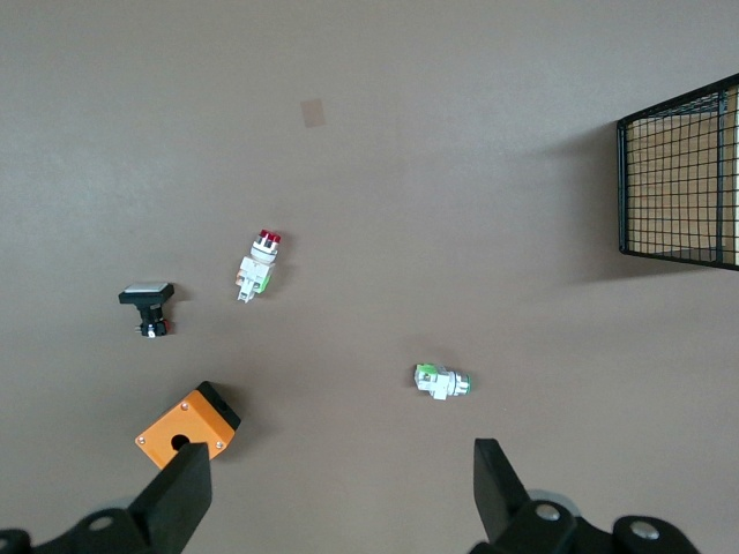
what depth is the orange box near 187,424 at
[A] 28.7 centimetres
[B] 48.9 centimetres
[B] 48.9 centimetres
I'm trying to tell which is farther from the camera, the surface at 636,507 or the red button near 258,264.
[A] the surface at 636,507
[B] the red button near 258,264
[A] the surface at 636,507
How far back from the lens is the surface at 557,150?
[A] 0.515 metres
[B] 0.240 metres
[A] 0.515 metres
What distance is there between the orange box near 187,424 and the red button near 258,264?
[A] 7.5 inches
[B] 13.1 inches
[A] 7.5 inches
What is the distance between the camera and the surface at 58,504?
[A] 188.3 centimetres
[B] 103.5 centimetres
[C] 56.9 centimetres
[C] 56.9 centimetres
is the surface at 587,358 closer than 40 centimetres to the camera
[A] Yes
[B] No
[B] No
